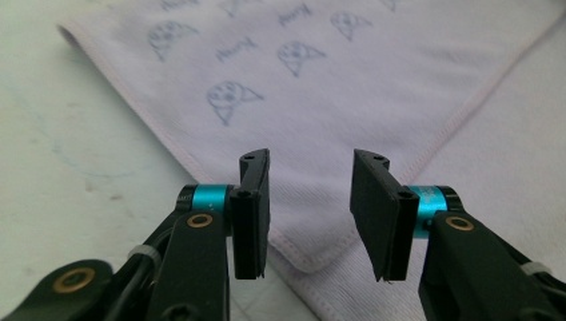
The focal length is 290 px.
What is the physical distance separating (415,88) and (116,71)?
7.10 inches

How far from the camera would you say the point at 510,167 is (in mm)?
153

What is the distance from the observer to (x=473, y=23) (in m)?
0.218

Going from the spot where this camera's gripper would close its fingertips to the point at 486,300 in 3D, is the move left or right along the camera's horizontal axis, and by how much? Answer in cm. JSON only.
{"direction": "right", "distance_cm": 2.5}

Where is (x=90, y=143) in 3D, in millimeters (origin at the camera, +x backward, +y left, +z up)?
(-147, 99, 9)

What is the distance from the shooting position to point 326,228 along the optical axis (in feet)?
0.438

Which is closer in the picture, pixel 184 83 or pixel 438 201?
pixel 438 201

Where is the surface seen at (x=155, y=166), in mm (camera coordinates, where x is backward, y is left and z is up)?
(-144, 64, -3)

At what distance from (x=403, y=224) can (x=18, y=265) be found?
0.148 meters

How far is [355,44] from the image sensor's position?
19.6 centimetres

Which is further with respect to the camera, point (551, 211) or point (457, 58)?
point (457, 58)

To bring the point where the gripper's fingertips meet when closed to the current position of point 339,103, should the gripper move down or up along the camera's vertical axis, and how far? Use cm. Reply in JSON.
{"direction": "up", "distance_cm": 4.1}

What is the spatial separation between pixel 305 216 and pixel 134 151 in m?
0.092

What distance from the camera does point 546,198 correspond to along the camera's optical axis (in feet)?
0.486

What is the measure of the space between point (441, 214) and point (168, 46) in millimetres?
183

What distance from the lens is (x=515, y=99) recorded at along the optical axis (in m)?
0.179

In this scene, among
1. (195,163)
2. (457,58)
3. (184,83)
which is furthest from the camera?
(457,58)

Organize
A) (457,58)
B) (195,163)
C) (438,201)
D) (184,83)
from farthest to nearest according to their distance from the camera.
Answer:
(457,58)
(184,83)
(195,163)
(438,201)

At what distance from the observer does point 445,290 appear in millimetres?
67

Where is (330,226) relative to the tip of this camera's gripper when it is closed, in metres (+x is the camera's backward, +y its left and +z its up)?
(-0.020, -0.012, -0.023)

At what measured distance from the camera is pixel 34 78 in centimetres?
16.6

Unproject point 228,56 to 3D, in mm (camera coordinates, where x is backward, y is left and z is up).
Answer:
(-185, 35, 66)

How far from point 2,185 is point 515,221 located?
0.245 m

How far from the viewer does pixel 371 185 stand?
0.290 ft

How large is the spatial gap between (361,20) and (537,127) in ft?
0.430

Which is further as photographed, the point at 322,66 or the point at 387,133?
the point at 322,66

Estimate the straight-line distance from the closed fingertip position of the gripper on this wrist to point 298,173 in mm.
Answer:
33
